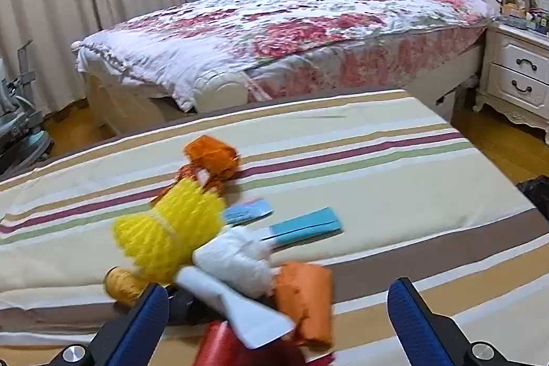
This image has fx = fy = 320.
[request] Determine the distance from the orange wrapper located at (303, 286) to the white nightstand located at (525, 75). (Unit: cm)
[reply] 179.8
[request] Ignore everything else; how wide is the orange wrapper located at (303, 286) in cm?
[reply] 3.3
[request] the orange wrapper located at (303, 286) or the white nightstand located at (525, 75) nearer to camera
[reply] orange wrapper
